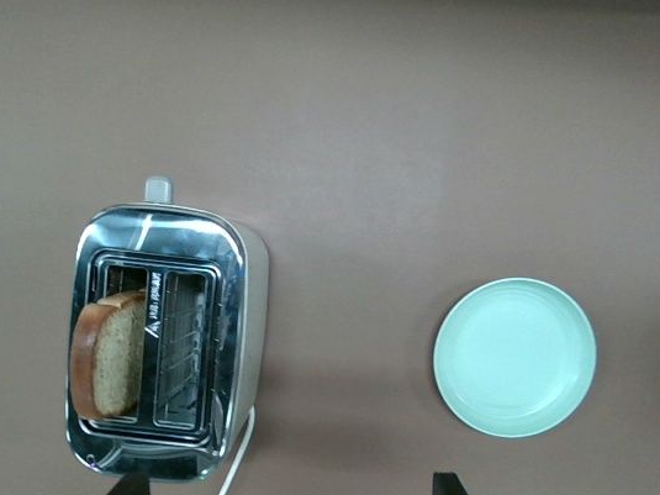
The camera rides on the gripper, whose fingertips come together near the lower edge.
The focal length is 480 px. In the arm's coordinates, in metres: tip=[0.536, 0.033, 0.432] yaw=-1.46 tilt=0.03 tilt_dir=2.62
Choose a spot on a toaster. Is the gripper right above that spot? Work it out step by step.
Toaster: at (198, 264)
Spot straight below the gripper: (321, 312)
Gap right in the picture ~ -0.102 m
Gap up in the picture ~ 0.068 m
Picture right, in the arm's axes = (cos(yaw), sin(yaw)) = (cos(-1.46), sin(-1.46)) = (0.111, -0.994)
Picture up, in the arm's axes = (-sin(yaw), cos(yaw)) = (0.994, 0.111)
Move = gap right * picture right + gap up * picture up = -0.102 * (0.111, -0.994) + 0.068 * (0.994, 0.111) = (0.056, 0.109) m
Target = tip + move = (0.536, 0.033) + (0.056, 0.109) = (0.592, 0.142) m
Distance to move = sqrt(0.056**2 + 0.109**2) = 0.123 m
Lined up (within 0.02 m)? 0.123 >= 0.02, so no
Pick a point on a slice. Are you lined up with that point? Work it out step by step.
Slice: at (106, 348)
Spot straight below the gripper: (321, 312)
Gap right in the picture ~ -0.173 m
Gap up in the picture ~ 0.000 m
Picture right, in the arm's axes = (cos(yaw), sin(yaw)) = (cos(-1.46), sin(-1.46)) = (0.111, -0.994)
Picture up, in the arm's axes = (-sin(yaw), cos(yaw)) = (0.994, 0.111)
Move = gap right * picture right + gap up * picture up = -0.173 * (0.111, -0.994) + 0.000 * (0.994, 0.111) = (-0.019, 0.172) m
Target = tip + move = (0.536, 0.033) + (-0.019, 0.172) = (0.517, 0.205) m
Distance to move = sqrt((-0.019)**2 + 0.172**2) = 0.173 m
Lined up (within 0.02 m)? 0.173 >= 0.02, so no
